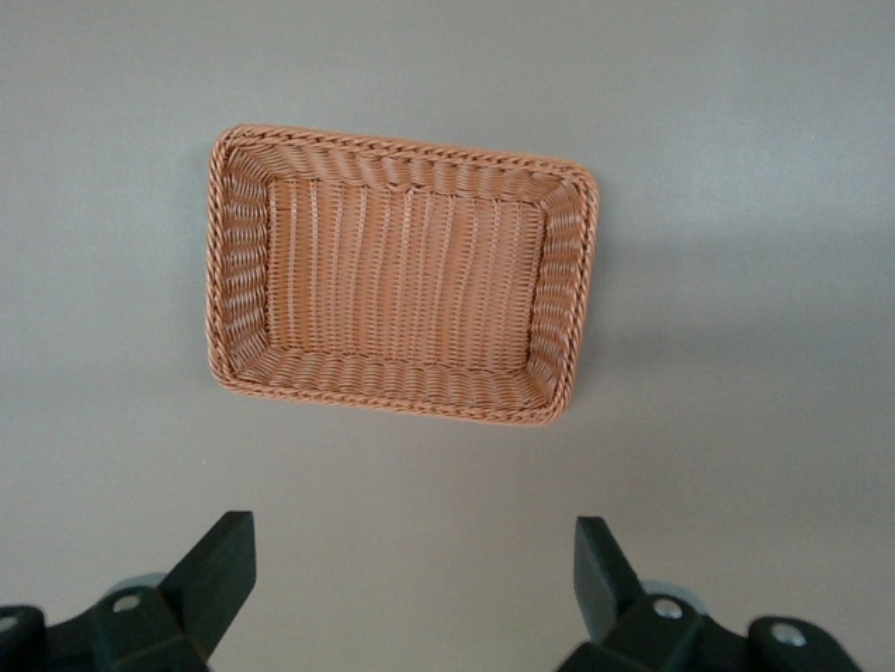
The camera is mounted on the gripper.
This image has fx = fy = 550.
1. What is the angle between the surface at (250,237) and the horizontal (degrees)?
65 degrees
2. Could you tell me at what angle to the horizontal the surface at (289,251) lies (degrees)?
1 degree
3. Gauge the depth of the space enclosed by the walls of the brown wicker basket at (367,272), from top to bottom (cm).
5.8cm
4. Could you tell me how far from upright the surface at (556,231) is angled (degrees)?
24 degrees
